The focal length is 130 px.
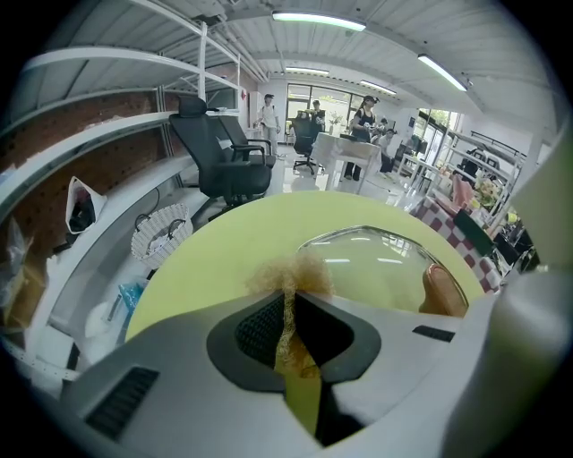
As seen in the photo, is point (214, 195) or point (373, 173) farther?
point (373, 173)

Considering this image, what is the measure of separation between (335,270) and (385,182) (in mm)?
3546

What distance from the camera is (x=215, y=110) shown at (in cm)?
116.0

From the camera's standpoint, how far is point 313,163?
2.66 metres

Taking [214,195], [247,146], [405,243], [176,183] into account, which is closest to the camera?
[405,243]

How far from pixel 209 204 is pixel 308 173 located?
187.2 centimetres

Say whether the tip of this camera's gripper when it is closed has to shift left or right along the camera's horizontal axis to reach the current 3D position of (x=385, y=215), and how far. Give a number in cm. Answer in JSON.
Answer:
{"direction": "right", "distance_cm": 21.6}

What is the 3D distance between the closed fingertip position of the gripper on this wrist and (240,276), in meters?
0.07

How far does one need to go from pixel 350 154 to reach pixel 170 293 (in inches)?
71.88

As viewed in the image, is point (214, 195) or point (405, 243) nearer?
point (405, 243)

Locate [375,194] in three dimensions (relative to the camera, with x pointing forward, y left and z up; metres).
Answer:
(2.133, -1.567, 0.528)

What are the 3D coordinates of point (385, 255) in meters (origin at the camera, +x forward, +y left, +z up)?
(0.182, -0.153, -0.049)

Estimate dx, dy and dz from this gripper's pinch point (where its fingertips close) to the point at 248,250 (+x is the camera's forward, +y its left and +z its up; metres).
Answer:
(0.067, 0.060, 0.019)

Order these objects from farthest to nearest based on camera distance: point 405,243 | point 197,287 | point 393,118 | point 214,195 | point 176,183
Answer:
point 393,118 > point 176,183 > point 214,195 > point 405,243 > point 197,287

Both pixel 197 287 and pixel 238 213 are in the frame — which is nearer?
pixel 197 287

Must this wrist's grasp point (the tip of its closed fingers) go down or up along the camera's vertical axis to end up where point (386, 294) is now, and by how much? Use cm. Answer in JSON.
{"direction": "down", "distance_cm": 3.5}

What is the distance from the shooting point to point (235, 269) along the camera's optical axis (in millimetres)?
153

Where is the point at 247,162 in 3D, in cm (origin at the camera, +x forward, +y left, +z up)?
(76.8, 24.2, 37.8)

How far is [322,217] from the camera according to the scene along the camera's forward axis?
0.24 m

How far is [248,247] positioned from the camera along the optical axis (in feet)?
0.59

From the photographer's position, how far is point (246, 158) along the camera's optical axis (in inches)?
49.04

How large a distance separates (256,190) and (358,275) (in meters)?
0.92

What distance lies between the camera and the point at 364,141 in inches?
52.58

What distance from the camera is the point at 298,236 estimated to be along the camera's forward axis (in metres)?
0.20

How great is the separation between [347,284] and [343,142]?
5.315 ft

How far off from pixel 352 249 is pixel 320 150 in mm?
1956

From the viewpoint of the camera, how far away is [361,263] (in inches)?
6.68
